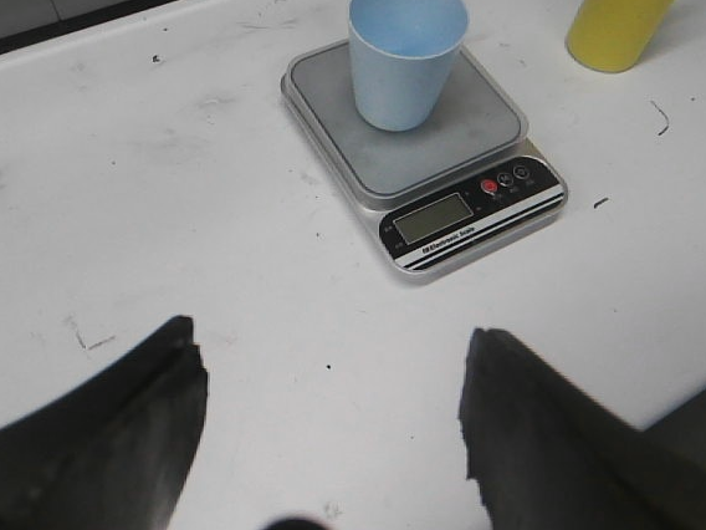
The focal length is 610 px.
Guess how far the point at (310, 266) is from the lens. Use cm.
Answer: approximately 42 centimeters
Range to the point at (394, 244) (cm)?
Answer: approximately 41 centimeters
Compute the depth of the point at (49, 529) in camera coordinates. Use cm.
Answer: approximately 7 centimeters
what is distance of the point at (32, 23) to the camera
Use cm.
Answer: approximately 50 centimeters
